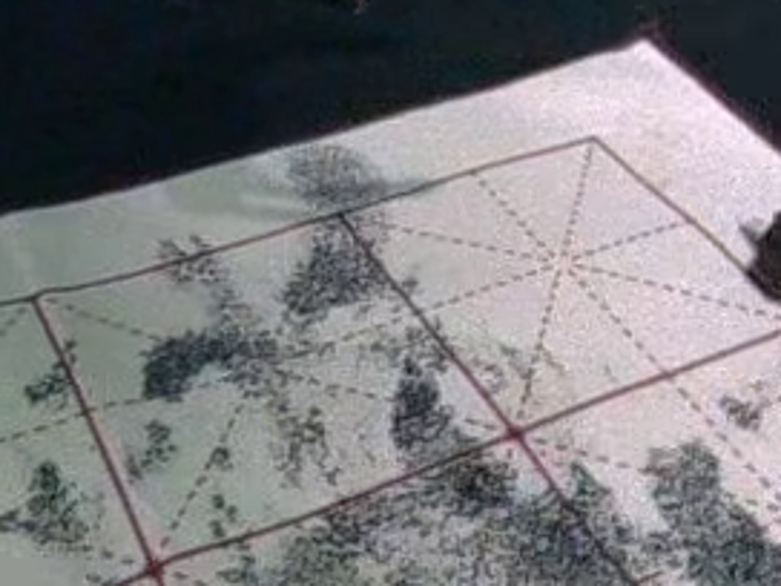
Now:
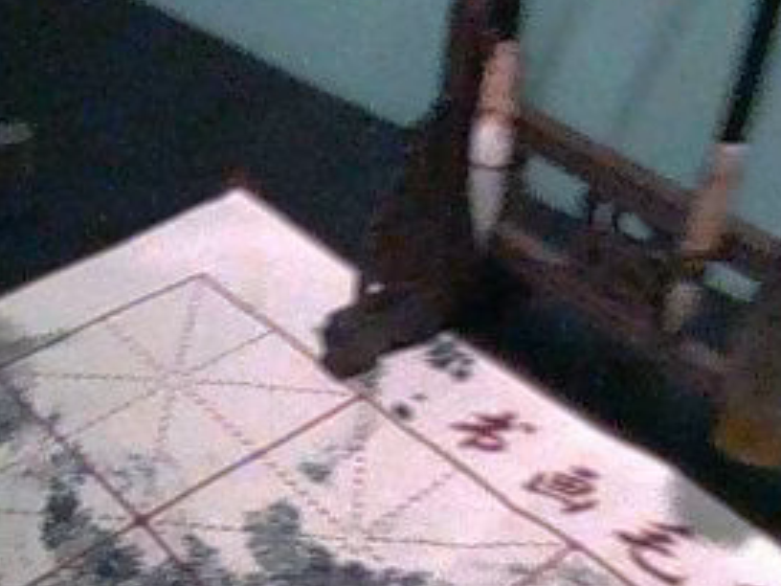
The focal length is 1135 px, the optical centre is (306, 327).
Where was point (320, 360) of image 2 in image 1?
[747, 269]
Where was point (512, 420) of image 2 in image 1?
out of view
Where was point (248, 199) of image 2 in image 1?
[660, 54]
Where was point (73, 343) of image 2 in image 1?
[435, 197]
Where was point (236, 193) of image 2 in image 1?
[646, 45]
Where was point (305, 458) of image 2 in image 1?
[728, 392]
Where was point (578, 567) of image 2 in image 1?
out of view
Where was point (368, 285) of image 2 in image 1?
out of view
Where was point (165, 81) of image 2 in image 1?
out of view
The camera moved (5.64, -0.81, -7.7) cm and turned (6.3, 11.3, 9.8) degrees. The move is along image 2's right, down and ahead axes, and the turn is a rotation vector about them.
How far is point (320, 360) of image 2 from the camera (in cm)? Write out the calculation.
In image 1: (747, 269)
Lens distortion: small
Corrected for the turn = (747, 269) rotated by (-6.3, -11.3, -9.8) degrees = (500, 342)
Shift in x = 500 - 320 = 180 px
Pixels from centre = 500 - 306 = 194 px
Depth = (focal length * move right - pixels from centre * move ahead) / shift = (1135 * 5.64 - 194 * (-7.7)) / 180 = (6401.4 - (-1493.8)) / 180 = 7895.2 / 180 = 43.9 cm
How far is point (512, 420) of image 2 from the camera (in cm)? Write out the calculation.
In image 1: out of view, so can't triangulate
Depth by eye ≈ 40.8 cm
